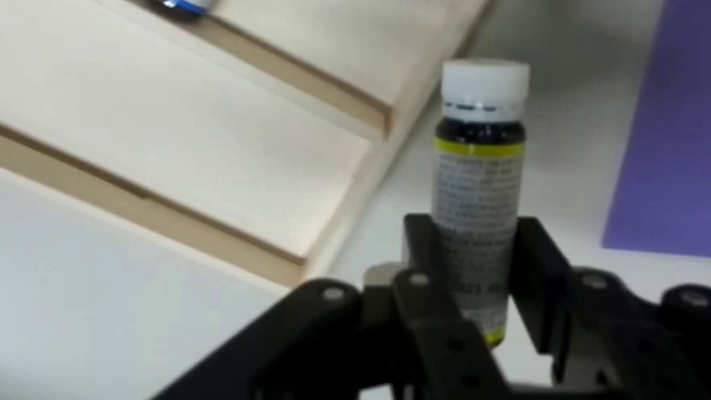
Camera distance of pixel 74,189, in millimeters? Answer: It's about 261 mm away.
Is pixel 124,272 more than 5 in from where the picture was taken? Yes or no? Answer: yes
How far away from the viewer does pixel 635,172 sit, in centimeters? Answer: Close to 28.1 cm.
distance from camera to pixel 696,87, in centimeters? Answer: 26.4 cm.
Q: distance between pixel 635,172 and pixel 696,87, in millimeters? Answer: Somewhere around 46 mm.
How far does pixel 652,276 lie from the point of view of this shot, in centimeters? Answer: Maybe 30.4 cm.
